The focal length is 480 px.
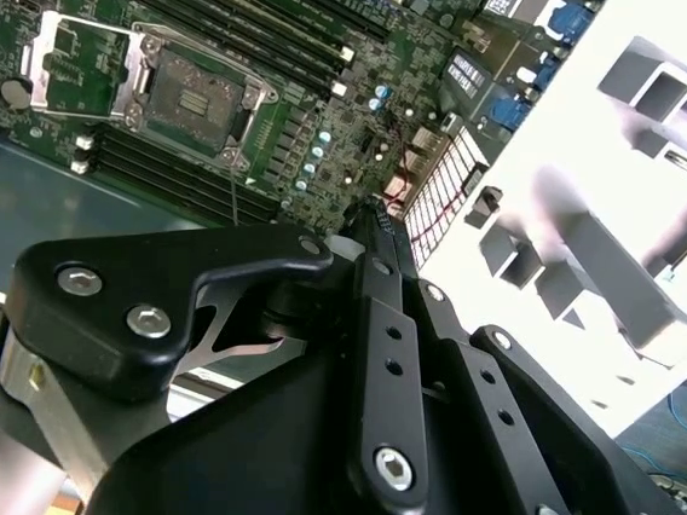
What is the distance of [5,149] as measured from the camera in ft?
1.142

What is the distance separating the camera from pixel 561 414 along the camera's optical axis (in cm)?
9.9

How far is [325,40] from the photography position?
309 mm

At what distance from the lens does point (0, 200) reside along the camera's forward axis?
30.3 centimetres

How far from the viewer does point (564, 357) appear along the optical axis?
46.9 cm

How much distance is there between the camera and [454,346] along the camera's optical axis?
0.103m

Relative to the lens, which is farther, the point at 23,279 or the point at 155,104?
the point at 155,104

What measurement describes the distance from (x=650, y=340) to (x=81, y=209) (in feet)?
1.227

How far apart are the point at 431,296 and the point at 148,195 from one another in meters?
0.305

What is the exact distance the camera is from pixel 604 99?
33.8cm

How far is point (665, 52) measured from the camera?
0.319 metres

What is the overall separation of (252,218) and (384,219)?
0.232 m

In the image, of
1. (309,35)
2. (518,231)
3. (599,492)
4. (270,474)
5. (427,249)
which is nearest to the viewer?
(270,474)

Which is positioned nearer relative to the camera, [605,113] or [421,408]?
[421,408]

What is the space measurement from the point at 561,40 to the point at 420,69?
0.128m

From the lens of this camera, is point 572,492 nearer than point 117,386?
No

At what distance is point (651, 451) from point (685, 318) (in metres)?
1.894

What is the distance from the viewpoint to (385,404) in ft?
0.246

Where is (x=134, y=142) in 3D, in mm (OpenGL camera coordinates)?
(-152, 84, -348)

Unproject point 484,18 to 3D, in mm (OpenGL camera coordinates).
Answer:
(82, 139, -278)

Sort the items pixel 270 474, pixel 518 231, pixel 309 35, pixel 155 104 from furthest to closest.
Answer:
pixel 518 231
pixel 155 104
pixel 309 35
pixel 270 474

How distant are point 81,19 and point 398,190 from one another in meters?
0.233

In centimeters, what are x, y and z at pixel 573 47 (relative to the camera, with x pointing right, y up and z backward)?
(8.3, 7.5, -17.2)
